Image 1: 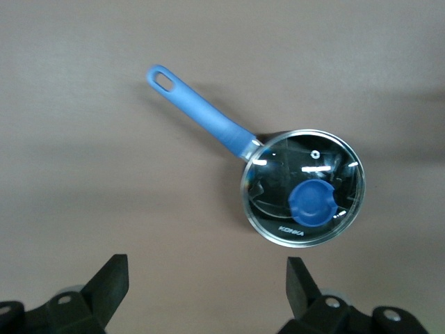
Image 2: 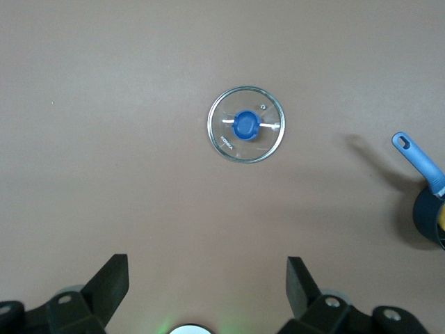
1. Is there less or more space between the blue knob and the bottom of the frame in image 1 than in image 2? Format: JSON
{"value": "less"}
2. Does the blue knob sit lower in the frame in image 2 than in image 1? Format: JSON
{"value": "no"}
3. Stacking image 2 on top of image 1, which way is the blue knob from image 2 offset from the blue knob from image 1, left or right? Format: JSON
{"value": "left"}
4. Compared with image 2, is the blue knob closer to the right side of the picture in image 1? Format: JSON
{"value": "yes"}
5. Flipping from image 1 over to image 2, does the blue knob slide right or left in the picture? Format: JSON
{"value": "left"}
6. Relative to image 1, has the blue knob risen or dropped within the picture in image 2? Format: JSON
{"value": "risen"}
